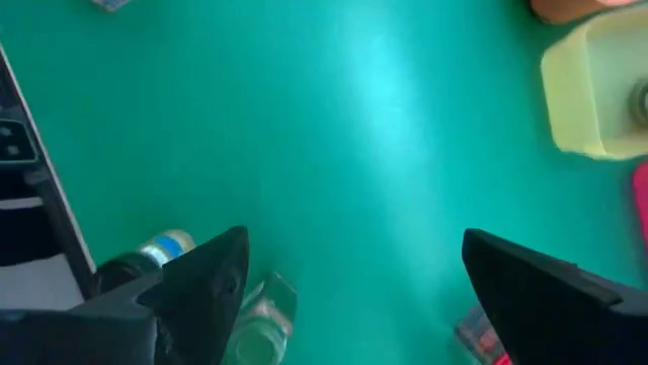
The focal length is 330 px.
What's the distance from my viewpoint to the surface at (44, 218)?
=> 342 millimetres
From this vantage point, how far off is the surface at (47, 233)?
=> 343 millimetres
Not the pixel distance, the real one: how far is the surface at (44, 218) from the surface at (156, 172)?
=> 128 millimetres
How far do you reckon the surface at (379, 149) is from the surface at (267, 38)?
=> 163 millimetres
Give me the depth of the surface at (156, 172).
=> 343 millimetres
How far into the scene is the surface at (379, 149), counting from the camera?
=> 351 millimetres
the depth at the surface at (567, 212)?
=> 368 millimetres
Quick one: depth of the surface at (447, 183)?
=> 358 millimetres
